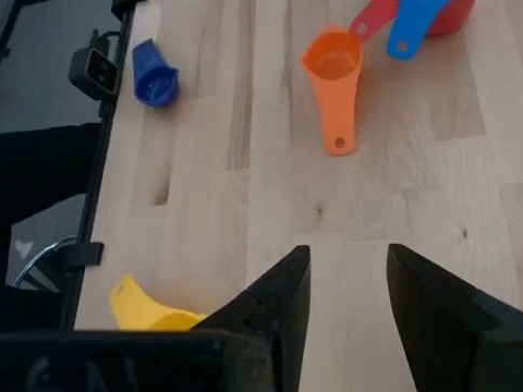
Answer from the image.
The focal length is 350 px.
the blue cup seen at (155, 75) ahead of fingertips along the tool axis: 0.350 metres
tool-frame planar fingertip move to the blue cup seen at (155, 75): 0.202 metres to the left / 0.047 metres up
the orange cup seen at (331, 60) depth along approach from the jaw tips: 0.311 metres
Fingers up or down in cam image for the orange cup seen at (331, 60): Up
